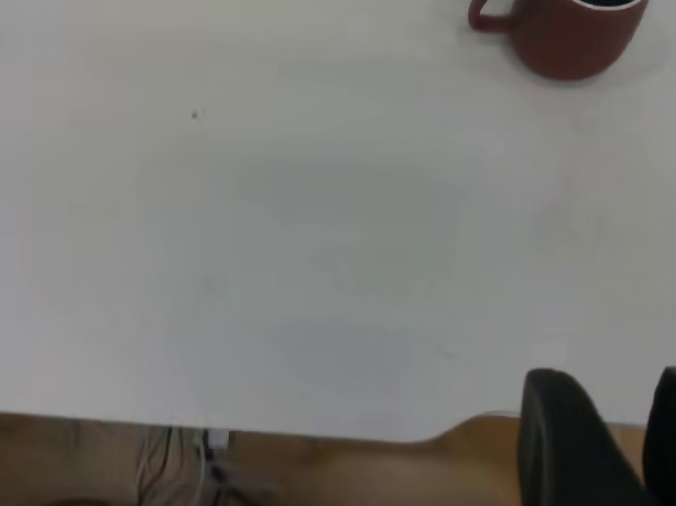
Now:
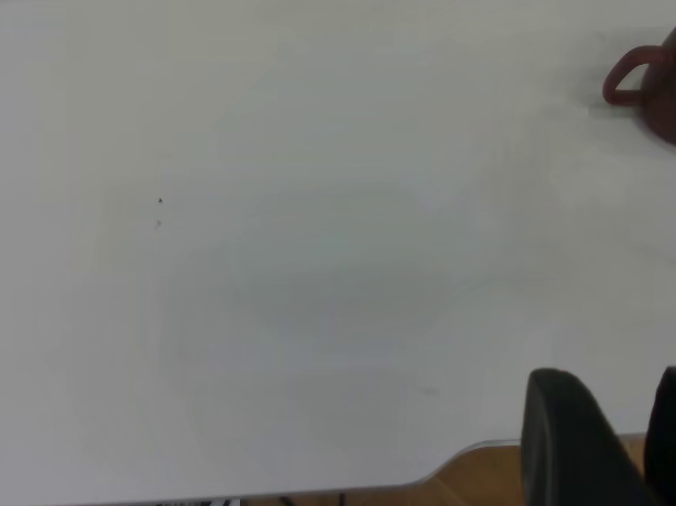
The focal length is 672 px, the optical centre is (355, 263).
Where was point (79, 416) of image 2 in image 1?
[97, 331]
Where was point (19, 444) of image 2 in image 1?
[35, 351]
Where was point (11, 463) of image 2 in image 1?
[26, 369]
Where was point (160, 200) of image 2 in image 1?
[196, 113]
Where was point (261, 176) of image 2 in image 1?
[302, 105]
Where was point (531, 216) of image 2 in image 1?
[577, 187]
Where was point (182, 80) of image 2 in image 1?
out of view
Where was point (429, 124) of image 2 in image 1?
[486, 71]
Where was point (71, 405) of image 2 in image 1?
[89, 319]
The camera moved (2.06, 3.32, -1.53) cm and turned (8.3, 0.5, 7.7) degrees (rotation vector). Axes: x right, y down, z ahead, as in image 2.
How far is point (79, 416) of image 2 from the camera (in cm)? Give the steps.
In image 1: (97, 331)
Lens distortion: small
With the camera's turn undone = (97, 331) rotated by (-8.3, -0.5, -7.7) degrees = (101, 468)
Shift in y = 468 - 416 = 52 px
Pixels from centre = 468 - 263 = 205 px
Depth = (focal length · move down - pixels from centre · move ahead) / shift = (672 · 3.32 - 205 · (-1.53)) / 52 = (2231.04 - (-313.65)) / 52 = 2544.69 / 52 = 48.9 cm
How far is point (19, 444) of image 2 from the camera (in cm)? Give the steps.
In image 1: (35, 351)
Lens distortion: small
With the camera's turn undone = (35, 351) rotated by (-8.3, -0.5, -7.7) degrees = (38, 498)
Shift in y = 498 - 444 = 54 px
Pixels from centre = 498 - 263 = 235 px
Depth = (focal length · move down - pixels from centre · move ahead) / shift = (672 · 3.32 - 235 · (-1.53)) / 54 = (2231.04 - (-359.55)) / 54 = 2590.59 / 54 = 48.0 cm
